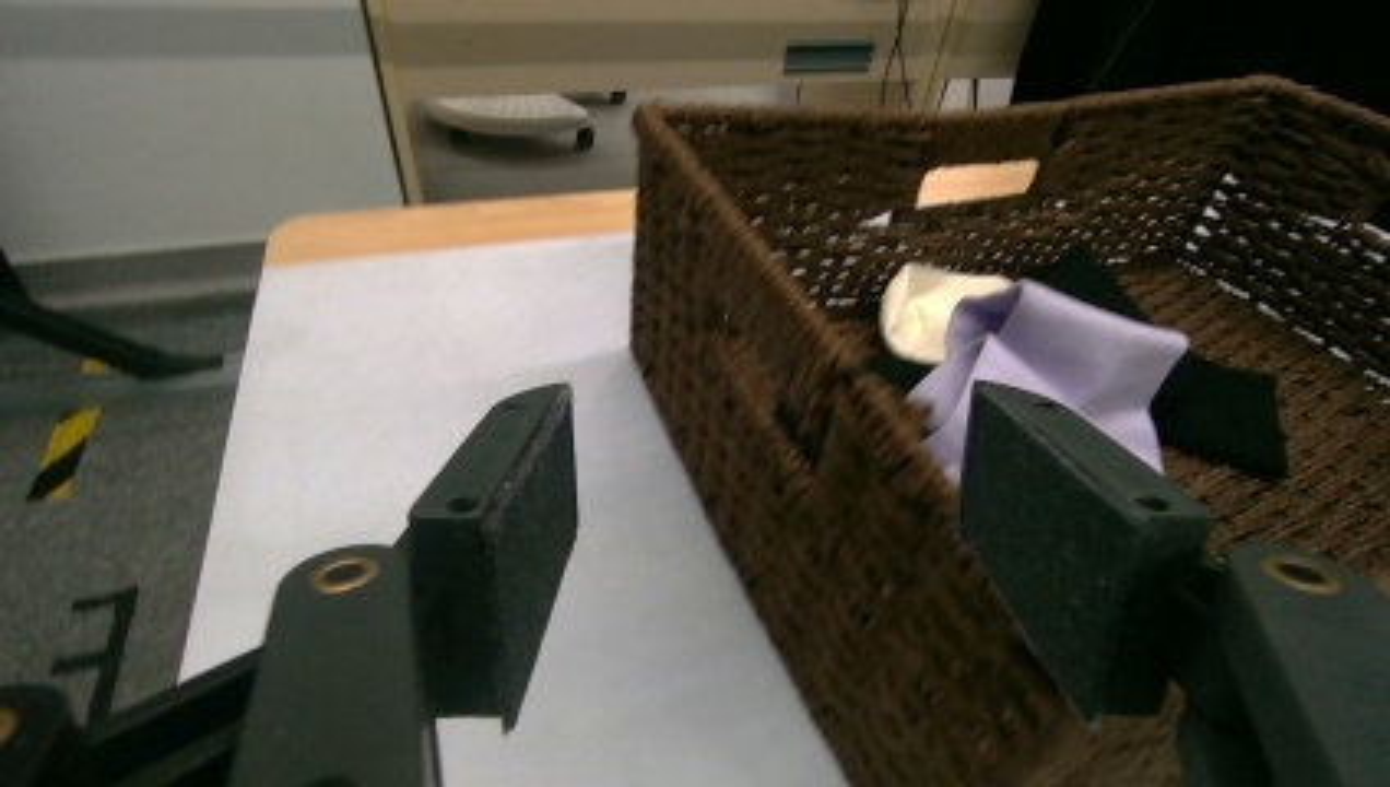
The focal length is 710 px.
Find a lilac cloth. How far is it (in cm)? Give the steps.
Position in the image: (1034, 339)
Opposite edges: (918, 383), (1167, 371)
Size in pixels = sqrt((1167 - 918)**2 + (383 - 371)**2) = 249 px
Real size ~ 10.8 cm
Depth = focal length * real size / size in pixels = 710 * 10.8 / 249 = 30.8 cm
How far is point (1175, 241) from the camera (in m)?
0.46
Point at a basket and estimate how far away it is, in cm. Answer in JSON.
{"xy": [1214, 181], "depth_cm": 43.6}
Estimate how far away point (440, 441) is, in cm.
32.7
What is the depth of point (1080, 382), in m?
0.30
